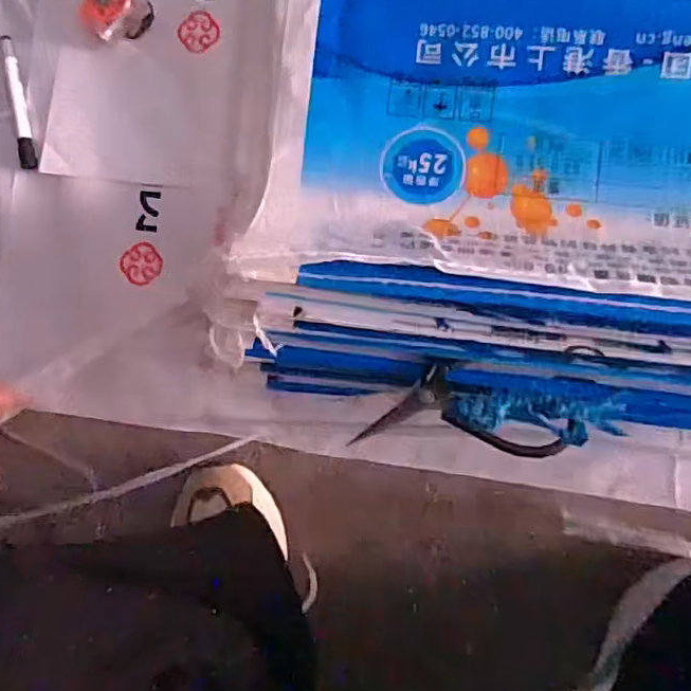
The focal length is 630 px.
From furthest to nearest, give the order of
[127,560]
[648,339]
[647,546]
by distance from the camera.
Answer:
[647,546], [127,560], [648,339]

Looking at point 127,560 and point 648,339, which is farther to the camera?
point 127,560

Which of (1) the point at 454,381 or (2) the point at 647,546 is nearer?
(1) the point at 454,381

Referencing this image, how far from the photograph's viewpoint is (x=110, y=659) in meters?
0.500

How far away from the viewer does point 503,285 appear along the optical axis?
459 mm

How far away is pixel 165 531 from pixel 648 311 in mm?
411

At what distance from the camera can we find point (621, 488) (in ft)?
1.993

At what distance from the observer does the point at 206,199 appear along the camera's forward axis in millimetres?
604

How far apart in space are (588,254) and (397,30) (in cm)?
25.2

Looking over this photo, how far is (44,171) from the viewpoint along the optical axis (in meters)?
0.600

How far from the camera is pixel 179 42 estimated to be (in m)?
0.584

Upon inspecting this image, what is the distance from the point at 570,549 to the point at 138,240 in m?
0.482

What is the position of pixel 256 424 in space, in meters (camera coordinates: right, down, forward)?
(-0.087, 0.072, 0.614)

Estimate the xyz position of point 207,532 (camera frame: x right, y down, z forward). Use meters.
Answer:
(-0.119, 0.154, 0.556)

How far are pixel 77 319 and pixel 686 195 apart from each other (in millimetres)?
561

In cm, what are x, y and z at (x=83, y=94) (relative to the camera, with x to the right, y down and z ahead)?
(-27.2, -25.9, 59.6)

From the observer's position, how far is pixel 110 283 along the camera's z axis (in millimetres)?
608

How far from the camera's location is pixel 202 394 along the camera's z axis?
61.9 cm

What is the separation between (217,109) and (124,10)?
0.470ft

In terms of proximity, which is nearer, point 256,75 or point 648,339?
point 648,339

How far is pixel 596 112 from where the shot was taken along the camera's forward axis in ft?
1.740

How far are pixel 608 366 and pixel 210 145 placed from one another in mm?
401

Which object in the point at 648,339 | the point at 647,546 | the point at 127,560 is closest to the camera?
the point at 648,339
